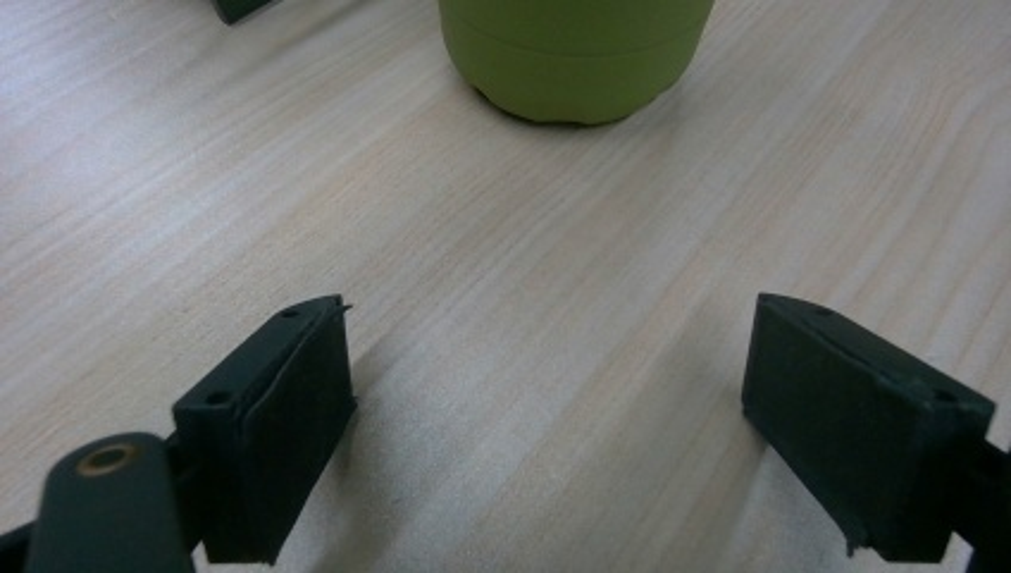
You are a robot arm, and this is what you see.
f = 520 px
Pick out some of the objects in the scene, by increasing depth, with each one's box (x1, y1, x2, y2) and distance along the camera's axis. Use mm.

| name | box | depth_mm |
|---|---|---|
| black plastic object | [0, 296, 355, 573] | 69 |
| black plastic object | [744, 294, 1011, 571] | 69 |
| green plant pot | [439, 0, 713, 124] | 120 |

